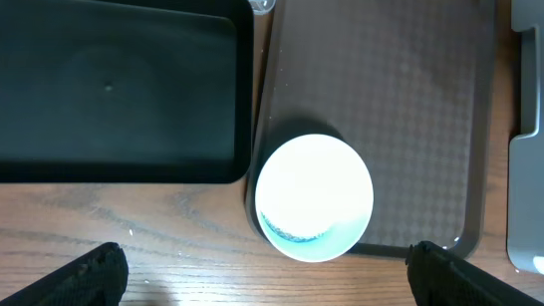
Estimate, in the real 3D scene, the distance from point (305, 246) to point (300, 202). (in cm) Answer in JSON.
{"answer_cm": 4.4}
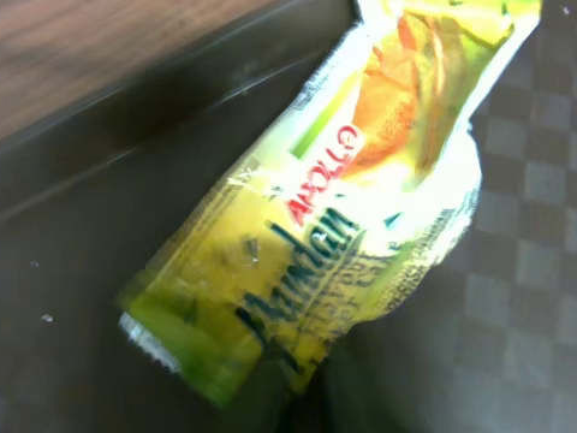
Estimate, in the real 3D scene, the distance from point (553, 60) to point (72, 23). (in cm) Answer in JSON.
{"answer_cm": 17.6}
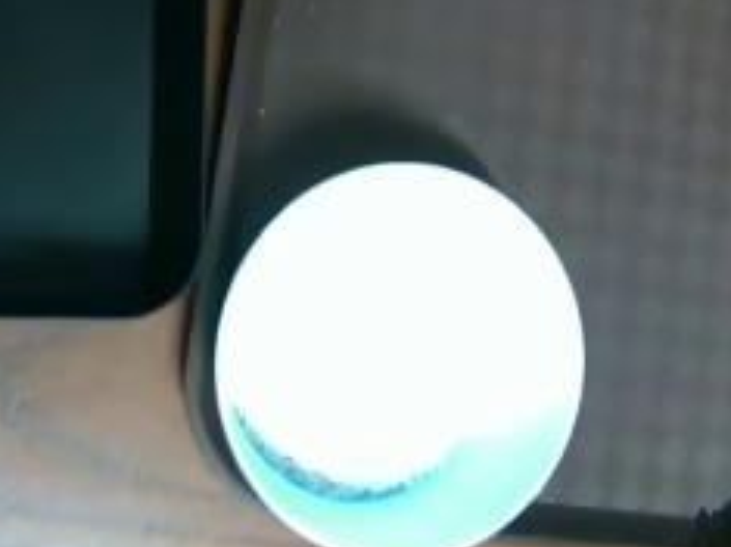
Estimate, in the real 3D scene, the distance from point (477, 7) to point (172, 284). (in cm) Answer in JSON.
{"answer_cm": 15.6}
